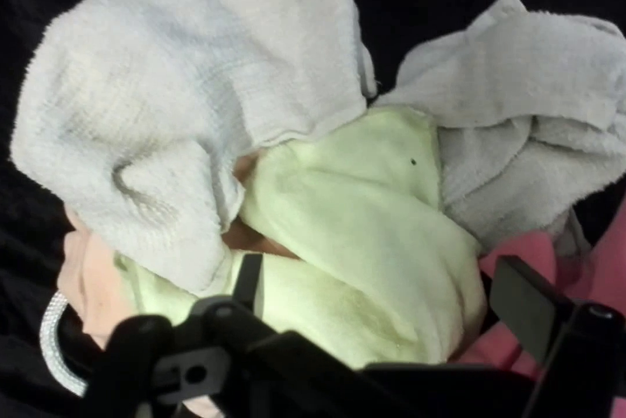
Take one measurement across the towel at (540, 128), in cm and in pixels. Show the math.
Actual size ~ 13.4 cm
Endpoints: (472, 22), (584, 196)
Size in pixels = sqrt((584 - 472)**2 + (196 - 22)**2) = 207 px
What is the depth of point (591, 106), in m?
0.229
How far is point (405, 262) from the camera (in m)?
0.253
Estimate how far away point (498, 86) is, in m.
0.253
